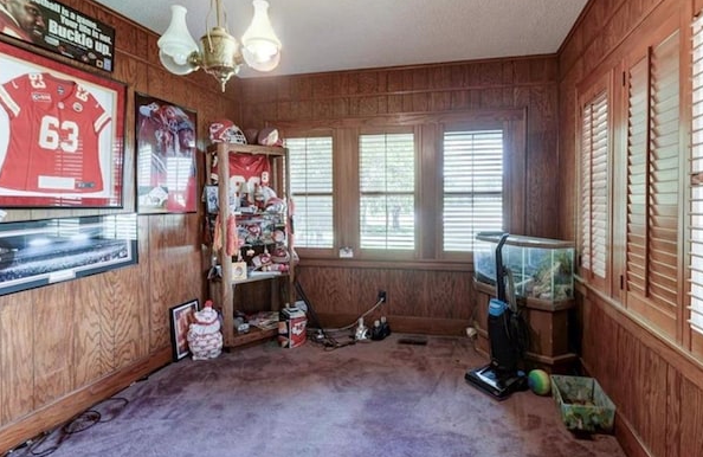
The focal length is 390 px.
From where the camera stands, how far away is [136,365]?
10.0 feet

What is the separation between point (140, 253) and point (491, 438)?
2841 mm

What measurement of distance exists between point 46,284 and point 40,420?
32.4 inches

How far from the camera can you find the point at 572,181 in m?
3.26

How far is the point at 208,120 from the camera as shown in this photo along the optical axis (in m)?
3.90

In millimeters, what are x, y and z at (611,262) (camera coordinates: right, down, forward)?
(1609, 210, 2386)

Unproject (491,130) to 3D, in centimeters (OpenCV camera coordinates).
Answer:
(138, -96, 382)

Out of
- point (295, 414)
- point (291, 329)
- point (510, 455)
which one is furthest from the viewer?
point (291, 329)

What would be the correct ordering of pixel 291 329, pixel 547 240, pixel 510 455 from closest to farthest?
pixel 510 455
pixel 547 240
pixel 291 329

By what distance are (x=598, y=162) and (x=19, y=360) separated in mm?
3818

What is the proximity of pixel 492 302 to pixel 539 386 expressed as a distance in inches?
25.6

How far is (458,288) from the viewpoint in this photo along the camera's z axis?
3966mm

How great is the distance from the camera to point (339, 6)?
279cm

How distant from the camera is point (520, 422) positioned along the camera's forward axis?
2412mm

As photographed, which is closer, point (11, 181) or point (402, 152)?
point (11, 181)

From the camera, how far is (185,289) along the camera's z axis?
3.60 meters

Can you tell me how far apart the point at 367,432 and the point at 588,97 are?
9.02 ft

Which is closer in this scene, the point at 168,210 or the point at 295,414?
the point at 295,414

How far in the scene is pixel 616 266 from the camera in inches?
91.2

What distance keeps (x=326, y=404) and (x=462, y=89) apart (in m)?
3.13

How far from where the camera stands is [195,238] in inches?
146

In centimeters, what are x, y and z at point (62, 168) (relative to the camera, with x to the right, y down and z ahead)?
(-181, -37, 247)

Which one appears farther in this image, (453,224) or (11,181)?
(453,224)
